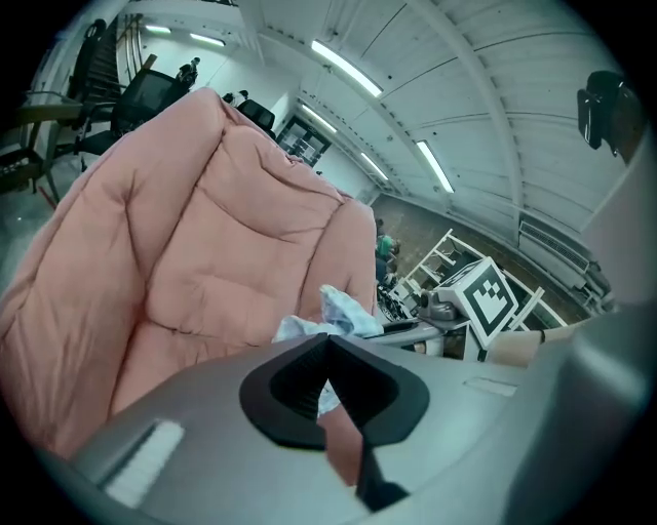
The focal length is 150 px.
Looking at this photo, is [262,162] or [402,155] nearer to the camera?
[262,162]

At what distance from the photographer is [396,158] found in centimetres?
355.9

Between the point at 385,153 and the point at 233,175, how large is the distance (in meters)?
4.823

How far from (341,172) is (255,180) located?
4.959 meters

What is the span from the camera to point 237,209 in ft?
1.080

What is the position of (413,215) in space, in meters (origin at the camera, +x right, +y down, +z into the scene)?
(2.643, -1.343, 4.323)

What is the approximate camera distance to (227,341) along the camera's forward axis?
0.318 metres

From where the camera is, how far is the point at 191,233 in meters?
0.270

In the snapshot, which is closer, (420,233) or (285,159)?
(285,159)

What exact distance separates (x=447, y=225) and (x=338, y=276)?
444.9 centimetres

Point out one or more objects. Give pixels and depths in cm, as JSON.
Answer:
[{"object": "pink padded armchair", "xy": [204, 237], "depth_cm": 29.1}, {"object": "cloth", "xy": [340, 309], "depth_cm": 17.8}]

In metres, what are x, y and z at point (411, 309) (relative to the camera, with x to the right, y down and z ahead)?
(1.846, 1.088, 3.085)

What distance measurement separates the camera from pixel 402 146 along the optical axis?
9.528ft

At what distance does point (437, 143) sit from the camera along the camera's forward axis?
2.097 m

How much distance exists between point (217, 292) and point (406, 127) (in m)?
3.863

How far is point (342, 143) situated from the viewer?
13.539ft

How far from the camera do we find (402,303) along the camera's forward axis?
3097 millimetres

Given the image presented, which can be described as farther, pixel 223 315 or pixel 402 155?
pixel 402 155
